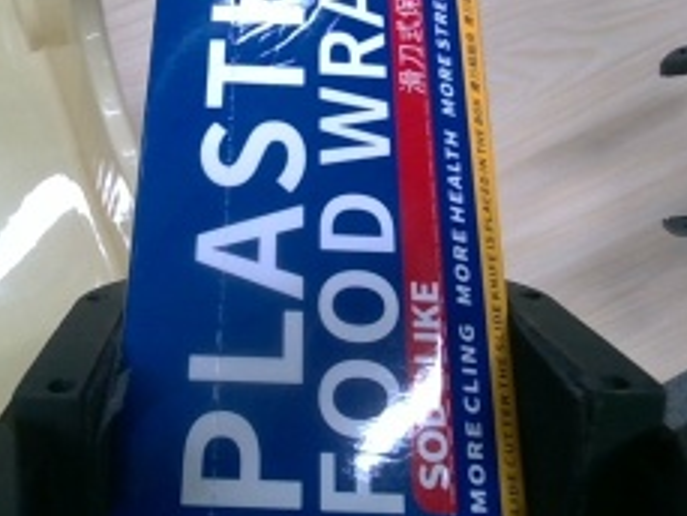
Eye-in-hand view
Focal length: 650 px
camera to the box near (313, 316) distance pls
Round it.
3 in

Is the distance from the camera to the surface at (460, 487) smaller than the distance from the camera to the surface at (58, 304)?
Yes

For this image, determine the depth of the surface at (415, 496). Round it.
3 in

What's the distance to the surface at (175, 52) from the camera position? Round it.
4 in

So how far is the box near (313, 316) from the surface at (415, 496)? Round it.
1 in

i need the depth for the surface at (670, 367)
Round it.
20 in

